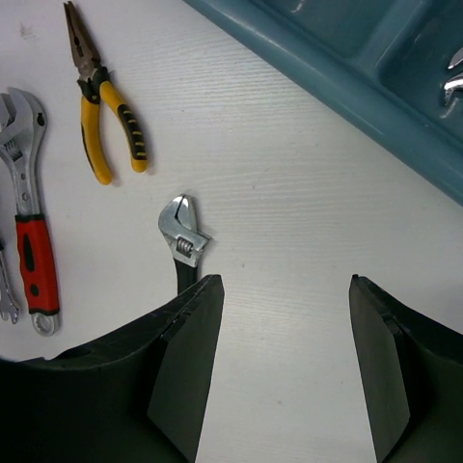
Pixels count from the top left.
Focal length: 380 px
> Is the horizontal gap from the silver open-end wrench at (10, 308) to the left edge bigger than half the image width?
No.
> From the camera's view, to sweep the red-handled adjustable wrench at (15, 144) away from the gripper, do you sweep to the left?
Yes.
